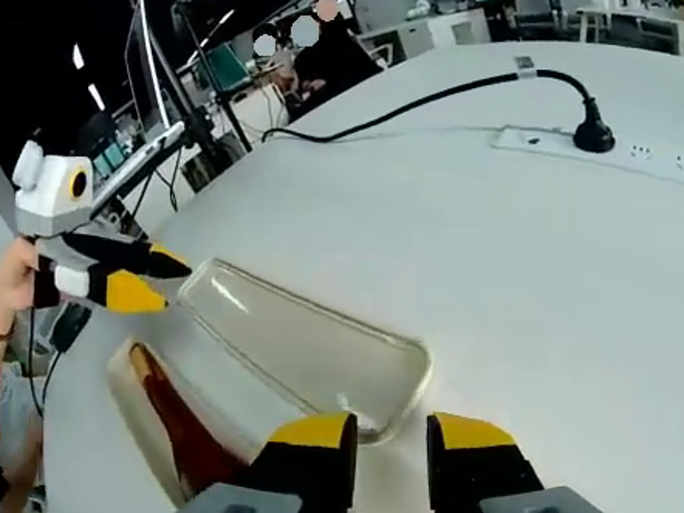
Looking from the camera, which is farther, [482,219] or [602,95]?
[602,95]

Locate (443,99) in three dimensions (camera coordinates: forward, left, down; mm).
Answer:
(379, -126, -207)

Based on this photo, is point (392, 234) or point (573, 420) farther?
point (392, 234)

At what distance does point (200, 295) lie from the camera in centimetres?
26.0

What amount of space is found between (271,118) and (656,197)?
1.88m

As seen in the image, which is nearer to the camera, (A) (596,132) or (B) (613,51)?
(A) (596,132)

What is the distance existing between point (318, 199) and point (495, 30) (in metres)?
3.92

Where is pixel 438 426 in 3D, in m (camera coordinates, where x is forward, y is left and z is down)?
(0.087, -0.028, 0.052)

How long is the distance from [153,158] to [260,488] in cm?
55.0

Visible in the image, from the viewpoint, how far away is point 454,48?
678mm

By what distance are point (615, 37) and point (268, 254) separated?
4078 mm

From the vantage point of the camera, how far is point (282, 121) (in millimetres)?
1810

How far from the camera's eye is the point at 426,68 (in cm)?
56.8

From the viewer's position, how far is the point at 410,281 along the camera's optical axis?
0.572ft

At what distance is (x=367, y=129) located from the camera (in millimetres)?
388

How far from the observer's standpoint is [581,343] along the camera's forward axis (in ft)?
0.35

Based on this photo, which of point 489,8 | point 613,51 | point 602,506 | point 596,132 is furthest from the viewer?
point 489,8

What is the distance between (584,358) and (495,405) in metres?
0.04

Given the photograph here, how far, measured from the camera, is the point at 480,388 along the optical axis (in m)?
0.12

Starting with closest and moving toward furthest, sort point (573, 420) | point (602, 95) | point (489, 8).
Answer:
1. point (573, 420)
2. point (602, 95)
3. point (489, 8)

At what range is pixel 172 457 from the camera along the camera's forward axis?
14.9cm

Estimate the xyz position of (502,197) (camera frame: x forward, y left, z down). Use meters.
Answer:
(0.193, -0.104, -0.040)

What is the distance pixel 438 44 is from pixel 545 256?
10.196 feet
